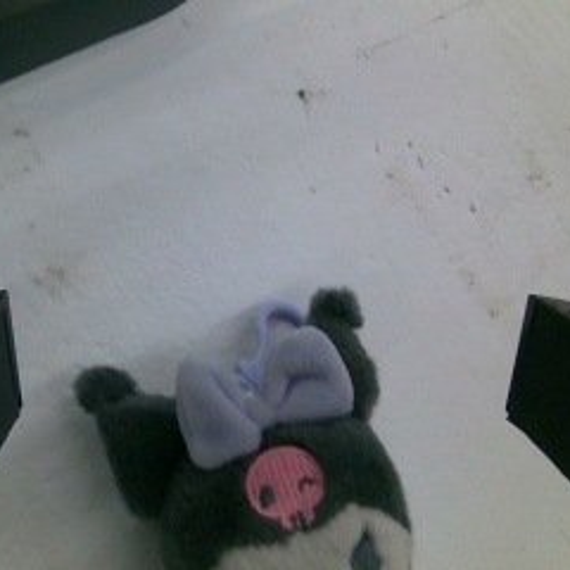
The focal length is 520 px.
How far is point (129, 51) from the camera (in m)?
0.203
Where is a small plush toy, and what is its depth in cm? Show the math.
Position in the image: (250, 461)
Edges: (122, 493), (370, 428)
Span in pixels = sqrt((370 - 122)^2 + (493 - 428)^2) = 256 px
Actual span: about 6.9 cm
Depth = focal length * actual span / span in pixels = 520 * 6.9 / 256 = 14.0 cm
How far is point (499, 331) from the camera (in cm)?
21.0
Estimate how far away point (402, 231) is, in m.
0.211
